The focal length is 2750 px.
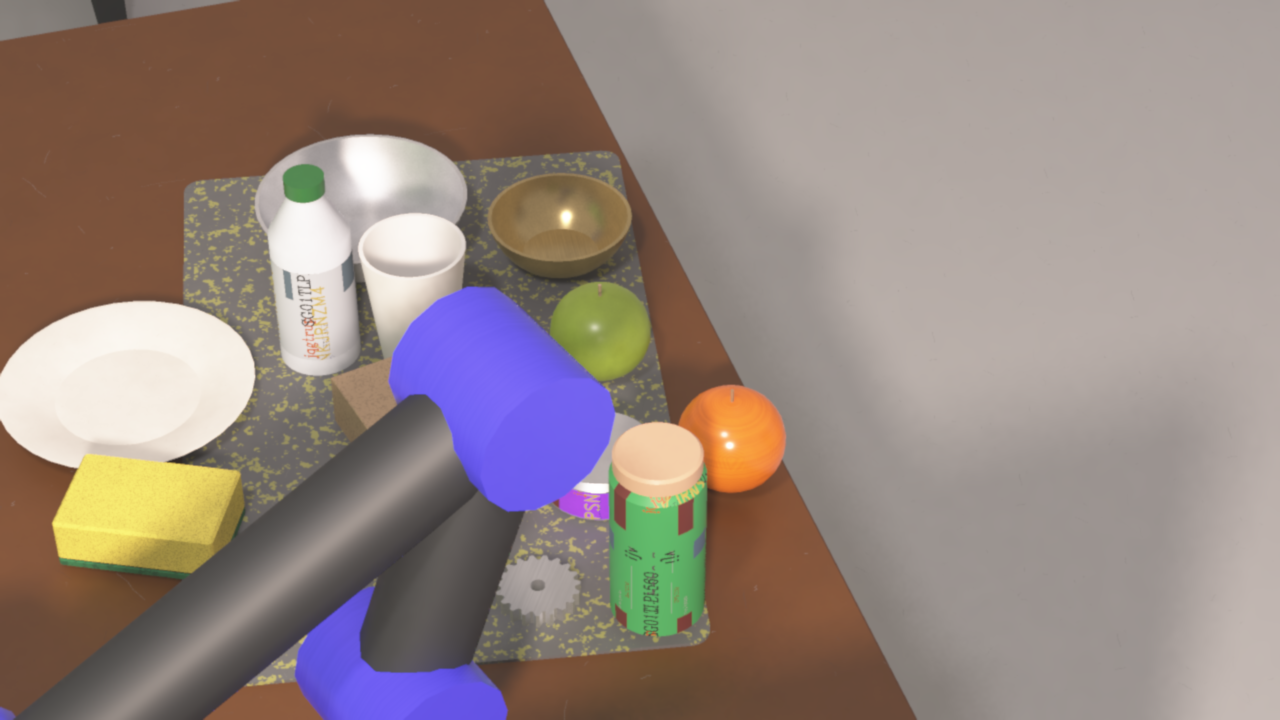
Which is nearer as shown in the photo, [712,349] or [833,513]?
[712,349]

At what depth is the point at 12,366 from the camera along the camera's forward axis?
204.9 cm

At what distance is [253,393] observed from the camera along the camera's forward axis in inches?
80.72

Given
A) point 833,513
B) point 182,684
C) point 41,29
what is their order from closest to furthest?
point 182,684, point 833,513, point 41,29

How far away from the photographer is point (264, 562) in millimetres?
1480

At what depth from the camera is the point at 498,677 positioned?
1.84m

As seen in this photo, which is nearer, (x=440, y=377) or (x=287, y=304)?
(x=440, y=377)

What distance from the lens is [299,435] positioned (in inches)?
79.32

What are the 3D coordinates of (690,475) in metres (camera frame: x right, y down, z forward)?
(0.033, 0.074, 1.771)

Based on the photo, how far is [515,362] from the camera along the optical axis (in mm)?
1468

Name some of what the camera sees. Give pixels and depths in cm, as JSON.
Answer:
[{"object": "cup", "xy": [409, 270], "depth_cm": 207.1}, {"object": "bowl", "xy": [559, 223], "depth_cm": 219.4}]

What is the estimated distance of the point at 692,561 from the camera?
1.82 m

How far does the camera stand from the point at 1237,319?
128.66 inches

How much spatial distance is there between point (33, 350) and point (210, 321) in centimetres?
13.3

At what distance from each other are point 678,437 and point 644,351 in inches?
9.87

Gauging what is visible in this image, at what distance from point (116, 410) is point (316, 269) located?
0.18 meters

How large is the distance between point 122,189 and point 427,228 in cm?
33.1

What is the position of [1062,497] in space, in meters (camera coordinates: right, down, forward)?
(0.466, 0.152, 3.037)
